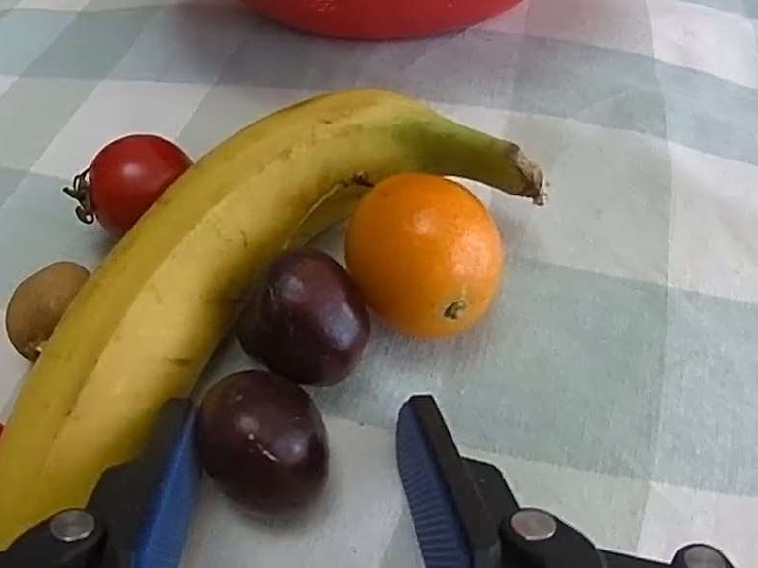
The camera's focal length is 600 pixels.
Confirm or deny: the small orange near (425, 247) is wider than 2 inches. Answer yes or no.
no
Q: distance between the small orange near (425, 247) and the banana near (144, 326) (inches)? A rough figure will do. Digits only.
2
